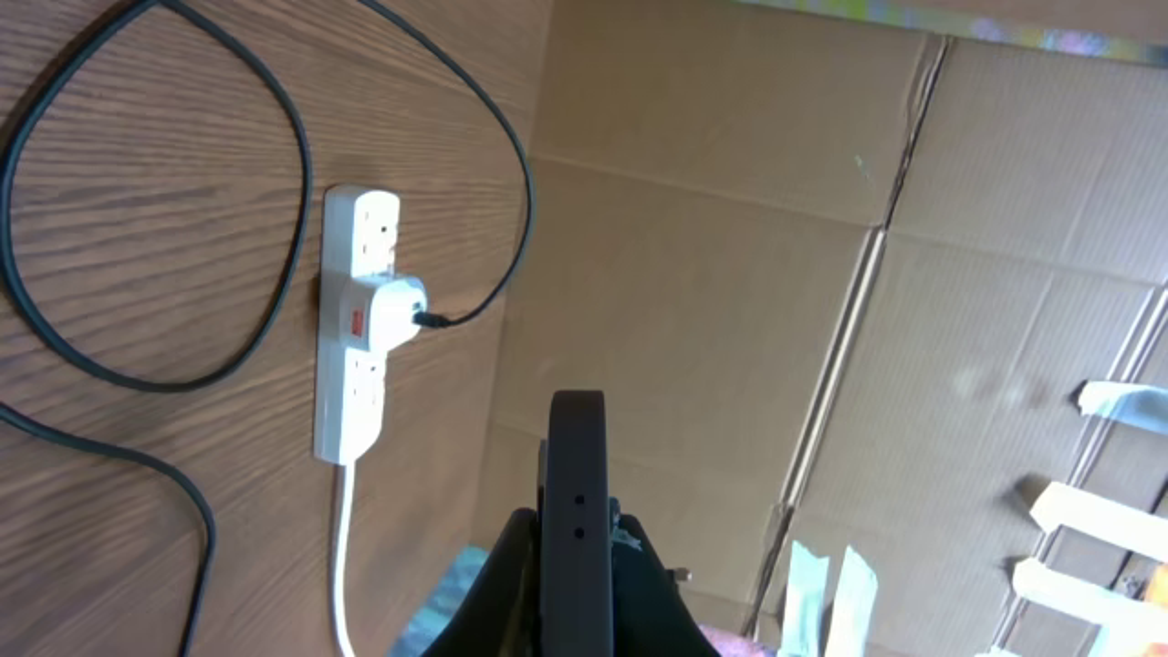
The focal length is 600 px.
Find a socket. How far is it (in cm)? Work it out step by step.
Position in the image: (371, 300)
Edges: (320, 323), (418, 327)
Apparent span = √((418 - 320)² + (327 - 323)²) = 98 px
Real span ≈ 6.6 cm
Distance = focal length · real span / apparent span = 600 · 6.6 / 98 = 40.4 cm
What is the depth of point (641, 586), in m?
0.07
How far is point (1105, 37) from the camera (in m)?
0.59
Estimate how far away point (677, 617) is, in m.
0.06
